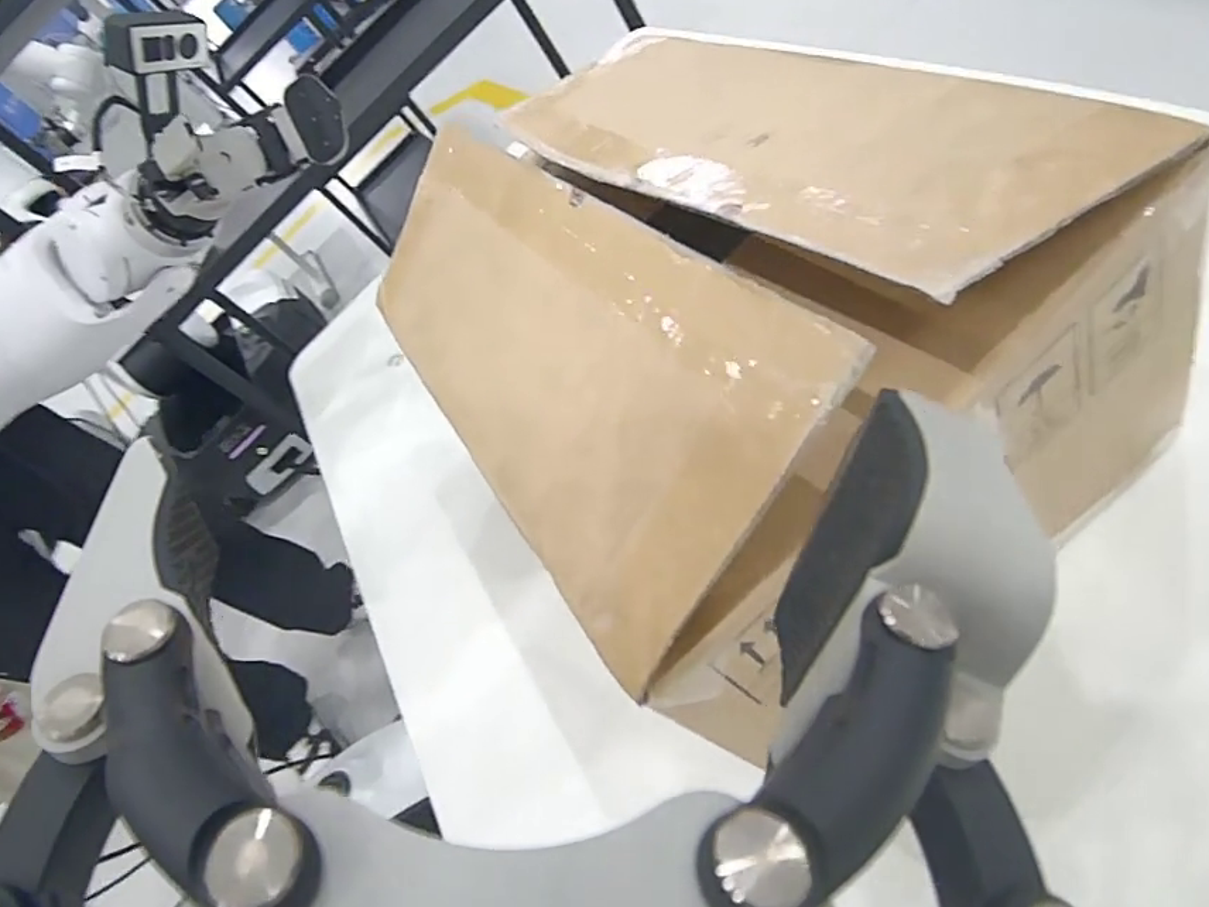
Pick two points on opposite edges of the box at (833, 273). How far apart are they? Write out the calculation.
Real size ≈ 23.7 cm
Edges: (511, 514), (1073, 95)
Size in the image = √((1073 - 511)² + (514 - 95)²) = 701 px
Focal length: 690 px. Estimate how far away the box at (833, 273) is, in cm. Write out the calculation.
Distance = focal length · real size / size in the image = 690 · 23.7 / 701 = 23.3 cm
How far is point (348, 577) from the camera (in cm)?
127.6
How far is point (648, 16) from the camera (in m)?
2.178
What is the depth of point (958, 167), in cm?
20.3
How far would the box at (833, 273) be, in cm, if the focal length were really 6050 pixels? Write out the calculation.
Distance = focal length · real size / size in the image = 6050 · 23.7 / 701 = 204.5 cm
